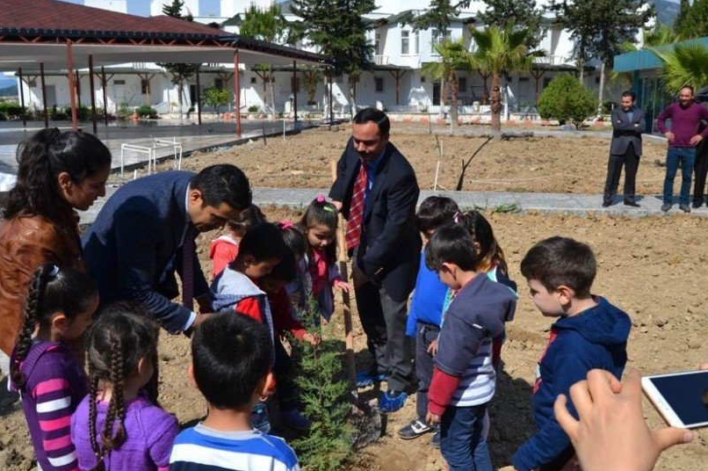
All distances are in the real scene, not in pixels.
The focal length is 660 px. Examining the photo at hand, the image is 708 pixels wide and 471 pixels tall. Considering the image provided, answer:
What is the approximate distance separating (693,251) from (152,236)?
6.63 m

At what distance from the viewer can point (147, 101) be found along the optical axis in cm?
5033

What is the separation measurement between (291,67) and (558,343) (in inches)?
1690

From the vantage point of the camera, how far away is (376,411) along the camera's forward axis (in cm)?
393

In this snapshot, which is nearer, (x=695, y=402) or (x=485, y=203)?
(x=695, y=402)

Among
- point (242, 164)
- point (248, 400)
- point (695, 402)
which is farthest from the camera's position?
point (242, 164)

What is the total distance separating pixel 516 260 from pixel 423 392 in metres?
3.73

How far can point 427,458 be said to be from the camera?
3.55 m

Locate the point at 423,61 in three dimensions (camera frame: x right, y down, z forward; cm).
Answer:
(508, -1268, 4812)

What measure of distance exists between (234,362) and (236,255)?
1329 millimetres

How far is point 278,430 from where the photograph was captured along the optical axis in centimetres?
380

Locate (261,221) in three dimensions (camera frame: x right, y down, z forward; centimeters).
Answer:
(-48, -7, 344)

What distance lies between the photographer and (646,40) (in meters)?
27.2

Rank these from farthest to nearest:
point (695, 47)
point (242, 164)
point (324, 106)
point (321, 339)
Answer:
point (324, 106)
point (242, 164)
point (695, 47)
point (321, 339)

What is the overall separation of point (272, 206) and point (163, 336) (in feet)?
14.3

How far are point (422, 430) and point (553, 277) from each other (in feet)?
5.48

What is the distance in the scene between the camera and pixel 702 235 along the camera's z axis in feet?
26.8

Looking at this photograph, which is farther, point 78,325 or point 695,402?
point 78,325

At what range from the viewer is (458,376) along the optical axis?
275cm

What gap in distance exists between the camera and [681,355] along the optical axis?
480 centimetres

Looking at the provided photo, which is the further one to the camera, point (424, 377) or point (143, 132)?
point (143, 132)

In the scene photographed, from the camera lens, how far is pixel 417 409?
3868 millimetres

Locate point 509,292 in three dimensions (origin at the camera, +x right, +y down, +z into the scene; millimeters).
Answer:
(671, 244, 2830)
